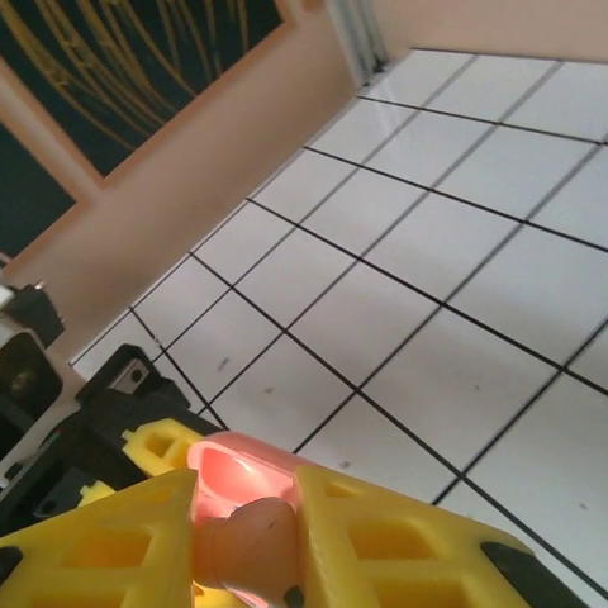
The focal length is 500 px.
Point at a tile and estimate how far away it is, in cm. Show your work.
Location: (549, 288)
Endpoints: (494, 255), (604, 318)
Size in pixels = sqrt((604 - 494)^2 + (318 - 255)^2) = 127 px
True size ≈ 9.3 cm
Distance from the camera = focal length * true size / size in pixels = 500 * 9.3 / 127 = 36.6 cm
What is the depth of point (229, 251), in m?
0.59
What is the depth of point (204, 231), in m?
0.64
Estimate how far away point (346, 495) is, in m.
0.08
